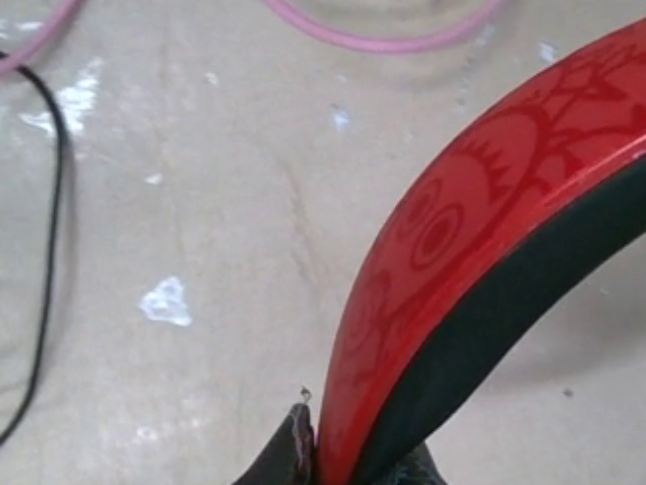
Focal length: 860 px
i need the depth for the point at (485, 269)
Approx. 96 mm
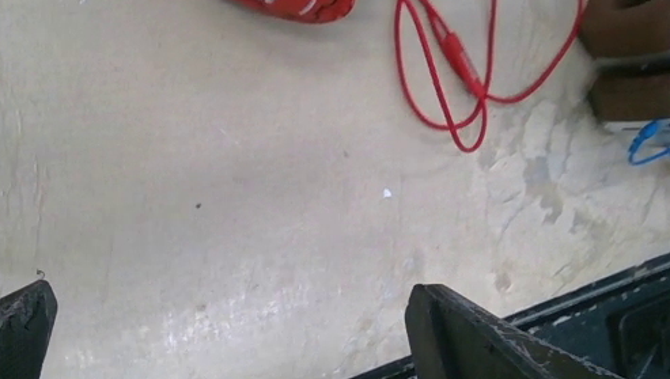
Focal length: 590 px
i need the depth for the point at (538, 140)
Approx. 406 mm
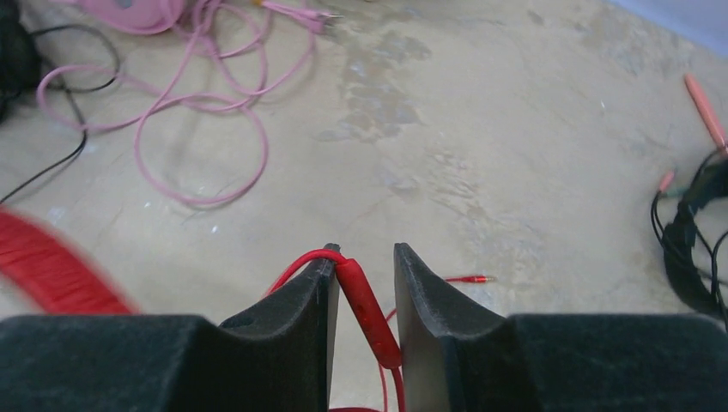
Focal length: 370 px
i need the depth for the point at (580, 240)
Approx. 410 mm
